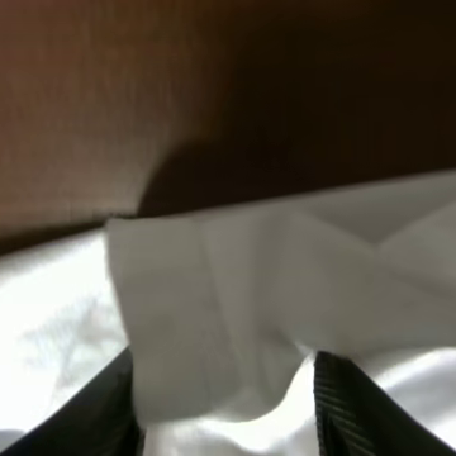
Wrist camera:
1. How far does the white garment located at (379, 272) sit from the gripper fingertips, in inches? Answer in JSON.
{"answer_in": 2.1}
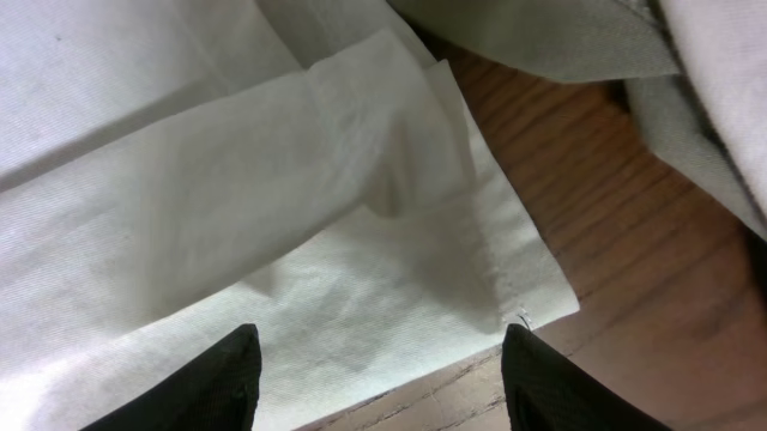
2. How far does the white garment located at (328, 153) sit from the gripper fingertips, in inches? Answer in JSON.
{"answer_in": 2.1}
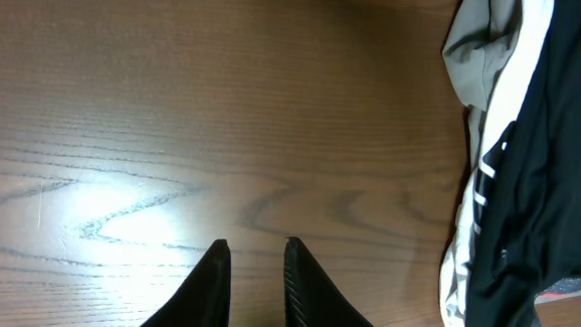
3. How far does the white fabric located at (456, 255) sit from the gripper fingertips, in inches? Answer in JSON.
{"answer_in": 13.8}
